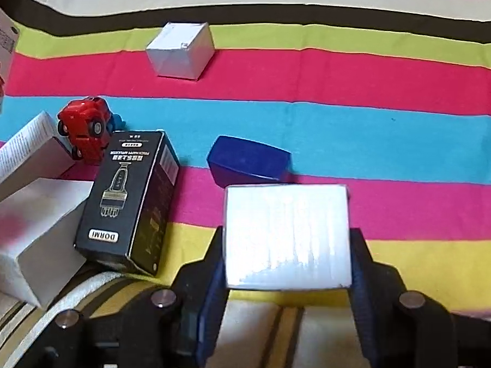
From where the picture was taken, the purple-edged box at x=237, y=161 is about 7.7 inches away.
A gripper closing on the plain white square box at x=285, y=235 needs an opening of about 1.5 inches.
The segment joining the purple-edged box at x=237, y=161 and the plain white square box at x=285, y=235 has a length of 4.1 inches.
